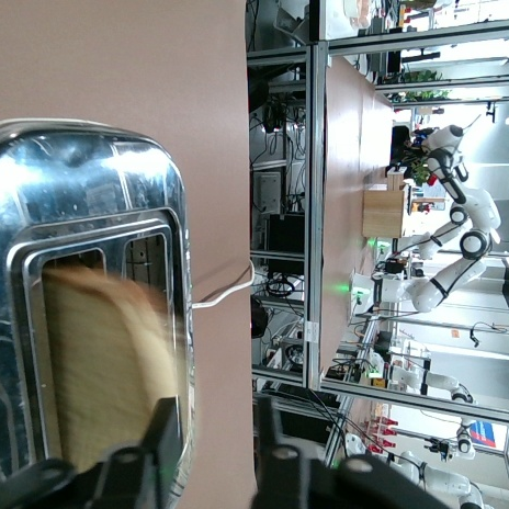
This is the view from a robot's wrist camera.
The TCP reaches the bread seen at (105, 368) after a tool-frame translation of five centimetres left, two centimetres up and one centimetre forward.
